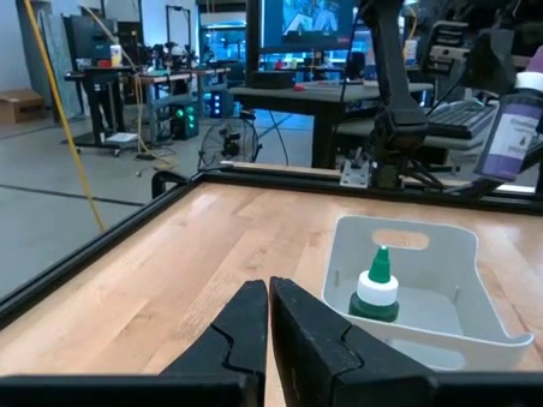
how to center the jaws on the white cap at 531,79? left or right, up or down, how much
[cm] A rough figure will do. Right by 25 cm; up by 6 cm
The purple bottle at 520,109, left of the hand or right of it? Right
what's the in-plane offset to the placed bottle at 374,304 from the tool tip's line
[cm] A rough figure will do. Right by 9 cm; down by 10 cm
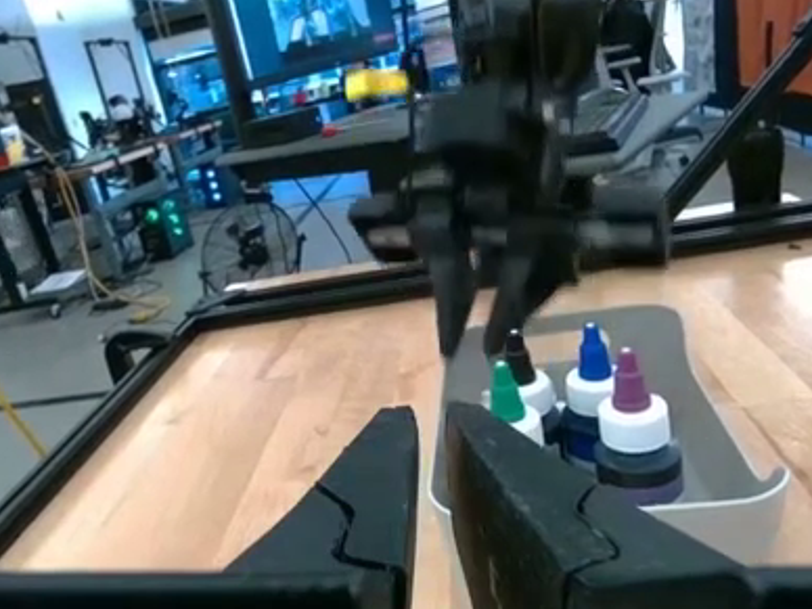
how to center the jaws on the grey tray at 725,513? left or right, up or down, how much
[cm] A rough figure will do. Right by 12 cm; down by 10 cm
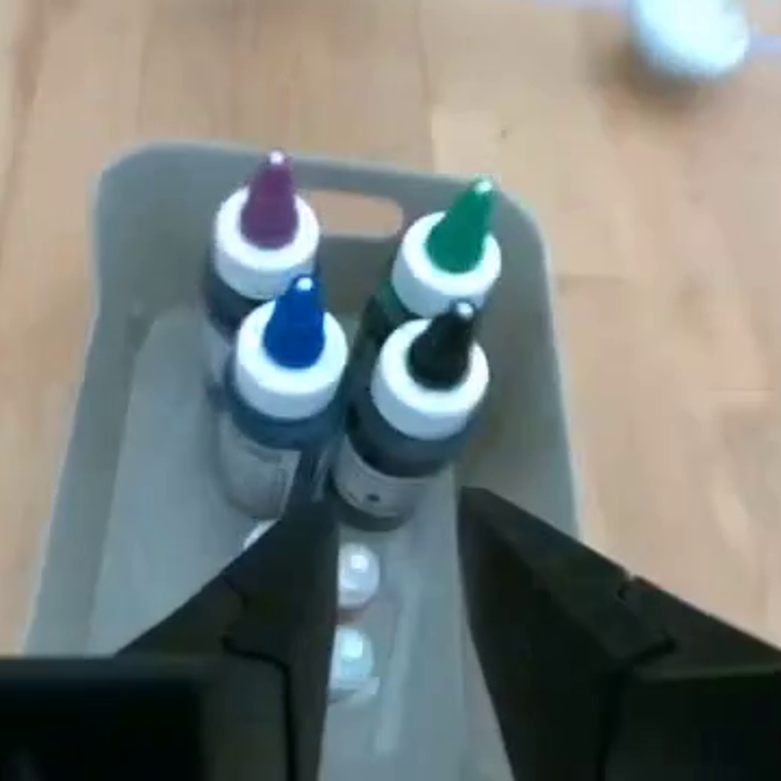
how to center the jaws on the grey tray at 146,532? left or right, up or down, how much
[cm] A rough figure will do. Left by 7 cm; down by 7 cm
